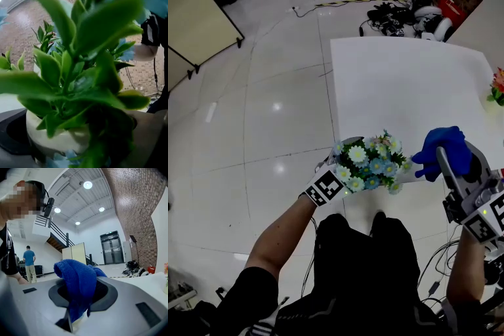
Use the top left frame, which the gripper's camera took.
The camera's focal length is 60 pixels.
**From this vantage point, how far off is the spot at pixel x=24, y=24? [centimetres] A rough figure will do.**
111 centimetres

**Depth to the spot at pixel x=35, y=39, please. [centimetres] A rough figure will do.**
132 centimetres

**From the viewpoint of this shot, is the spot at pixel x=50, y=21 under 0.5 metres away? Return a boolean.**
false

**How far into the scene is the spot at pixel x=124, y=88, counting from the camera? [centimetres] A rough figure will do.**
177 centimetres

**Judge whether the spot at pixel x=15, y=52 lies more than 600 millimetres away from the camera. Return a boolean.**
true

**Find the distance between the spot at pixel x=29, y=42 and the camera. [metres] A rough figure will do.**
1.30 metres

